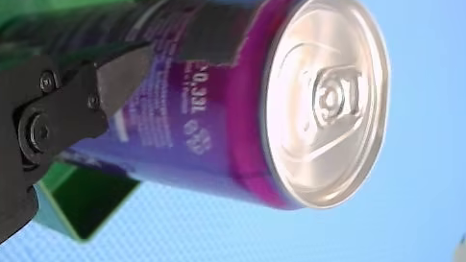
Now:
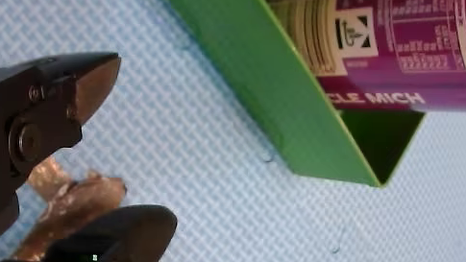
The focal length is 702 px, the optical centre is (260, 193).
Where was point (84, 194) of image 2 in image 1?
out of view
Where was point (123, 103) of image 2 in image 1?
out of view
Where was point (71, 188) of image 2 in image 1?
out of view
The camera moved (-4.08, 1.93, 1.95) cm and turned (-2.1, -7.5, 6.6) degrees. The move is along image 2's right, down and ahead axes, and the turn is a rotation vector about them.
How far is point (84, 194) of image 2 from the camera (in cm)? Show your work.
Match in image 1: out of view, so can't triangulate
Depth ≈ 20.5 cm
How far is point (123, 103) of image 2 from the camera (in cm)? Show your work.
Match in image 1: out of view, so can't triangulate
Depth ≈ 21.4 cm
